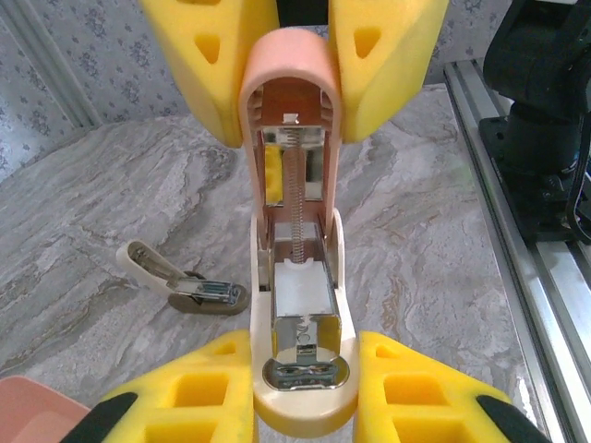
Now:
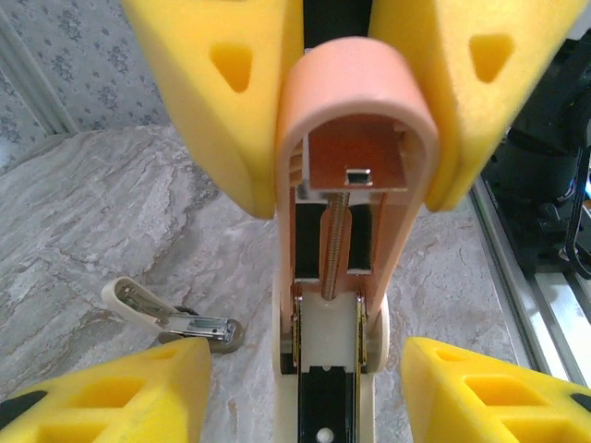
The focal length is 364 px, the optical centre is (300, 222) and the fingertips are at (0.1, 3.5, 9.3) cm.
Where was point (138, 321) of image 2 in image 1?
[151, 284]
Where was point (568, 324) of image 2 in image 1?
[567, 289]
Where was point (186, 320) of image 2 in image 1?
[195, 284]
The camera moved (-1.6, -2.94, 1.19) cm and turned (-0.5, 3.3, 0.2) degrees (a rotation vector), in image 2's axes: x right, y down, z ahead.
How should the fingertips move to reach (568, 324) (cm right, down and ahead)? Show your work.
Match in image 1: (567, 289)
Lens distortion: small
Corrected for the turn = (567, 289) rotated by (0.5, -3.3, -0.2) degrees = (536, 282)
Disparity in y = 282 - 324 = -42 px
Pixels from centre = 282 - 222 = 60 px
Depth = (focal length * move down - pixels from centre * move ahead) / disparity = (364 * (-2.94) - 60 * 1.19) / (-42) = (-1070.16 - 71.4) / (-42) = -1141.56 / (-42) = 27.2 cm
Right of the camera ~ 20.4 cm
Down from the camera ~ 7.7 cm
From the fingertips = (right, down, depth) - fingertips = (20.4, 7.7, 27.2) - (0.1, 3.5, 9.3) = (20.3, 4.2, 17.9) cm
Would the fingertips close on that exact spot? no
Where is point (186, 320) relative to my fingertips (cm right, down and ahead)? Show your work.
Match in image 1: (195, 284)
Lens distortion: small
Corrected for the turn = (195, 284) rotated by (0.5, -3.3, -0.2) degrees = (172, 282)
Disparity in y = 282 - 320 = -38 px
Pixels from centre = 282 - 222 = 60 px
Depth = (focal length * move down - pixels from centre * move ahead) / disparity = (364 * (-2.94) - 60 * 1.19) / (-38) = (-1070.16 - 71.4) / (-38) = -1141.56 / (-38) = 30.0 cm
Right of the camera = (x - centre x) * depth / focal length = (186 - 300) * 30.0 / 364 = -9.4 cm
Down from the camera = (y - centre y) * depth / focal length = (320 - 222) * 30.0 / 364 = 8.1 cm
From the fingertips = (right, down, depth) - fingertips = (-9.4, 8.1, 30.0) - (0.1, 3.5, 9.3) = (-9.5, 4.6, 20.7) cm
Would the fingertips close on that exact spot? no
